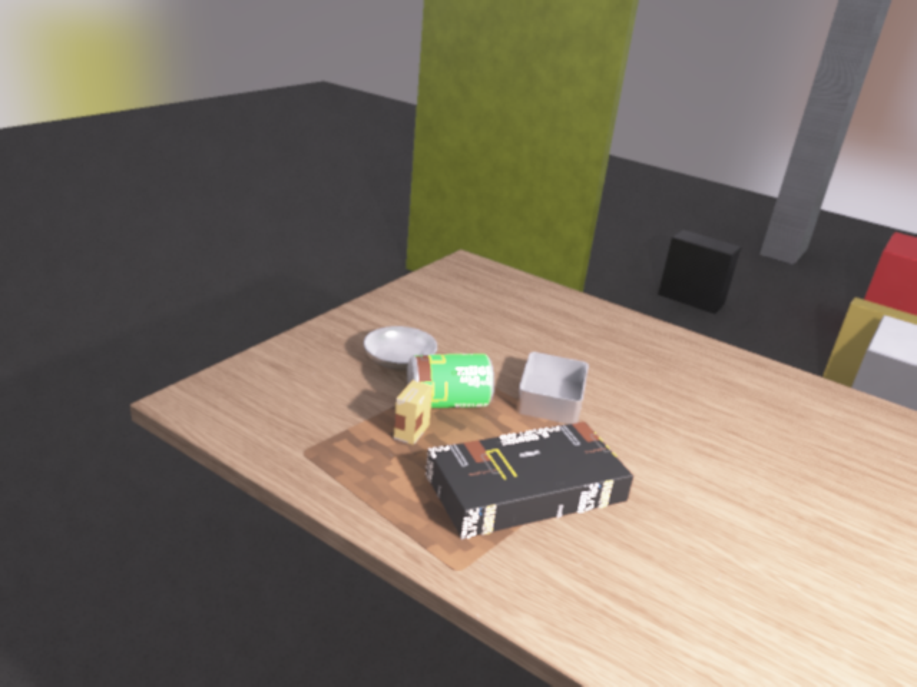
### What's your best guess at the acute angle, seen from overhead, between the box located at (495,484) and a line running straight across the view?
23°.

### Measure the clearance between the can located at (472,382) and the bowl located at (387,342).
3 centimetres.

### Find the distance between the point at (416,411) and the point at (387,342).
26 centimetres.

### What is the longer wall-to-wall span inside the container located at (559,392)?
11 centimetres.

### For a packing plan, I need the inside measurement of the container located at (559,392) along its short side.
8 centimetres.

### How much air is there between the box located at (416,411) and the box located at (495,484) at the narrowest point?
6 centimetres.

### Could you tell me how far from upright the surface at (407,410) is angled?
1°.

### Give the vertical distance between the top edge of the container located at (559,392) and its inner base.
4 centimetres.

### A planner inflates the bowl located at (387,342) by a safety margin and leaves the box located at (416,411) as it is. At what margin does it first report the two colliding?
10 centimetres.

